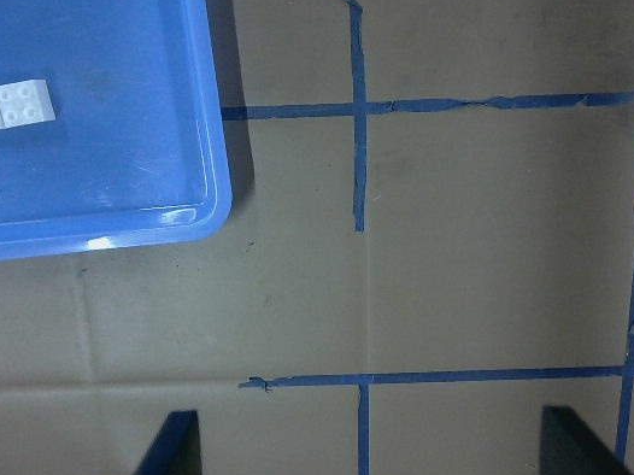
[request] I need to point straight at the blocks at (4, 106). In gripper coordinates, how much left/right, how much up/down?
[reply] 26.3cm to the left, 11.9cm up
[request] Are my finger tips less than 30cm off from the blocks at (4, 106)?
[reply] no
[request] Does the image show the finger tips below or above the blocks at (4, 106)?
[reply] below
